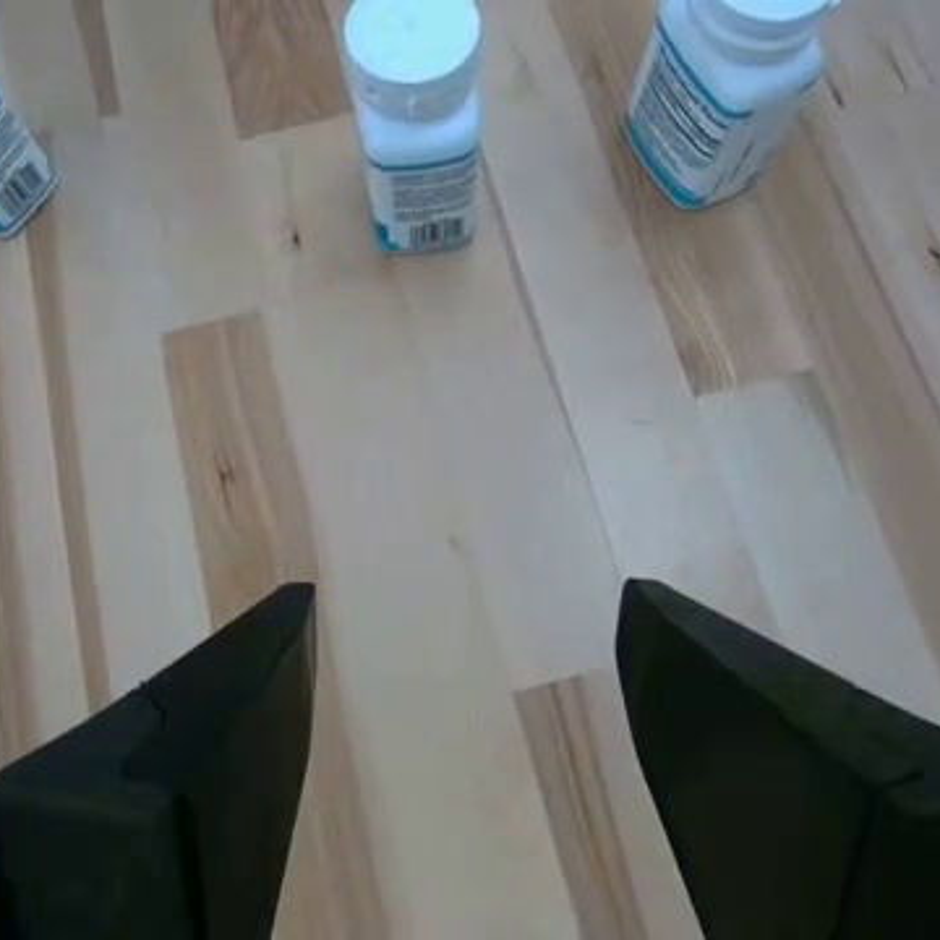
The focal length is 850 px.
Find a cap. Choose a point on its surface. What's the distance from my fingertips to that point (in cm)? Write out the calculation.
Where the fingertips would meet: pixel (474, 622), depth ≈ 10.9 cm
Cap: pixel (385, 40), depth ≈ 23.9 cm
Ahead = object depth − fingertip depth = 23.9 − 10.9 = 13.0 cm
Right of the fingertips ≈ -1.2 cm
Down from the fingertips ≈ -14.2 cm
Distance = √(ahead² + right² + down²) = √(13.0² + (-1.2)² + (-14.2)²) = 19.3 cm
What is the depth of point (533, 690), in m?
0.266
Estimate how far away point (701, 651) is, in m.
0.083
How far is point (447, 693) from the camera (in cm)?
26.7
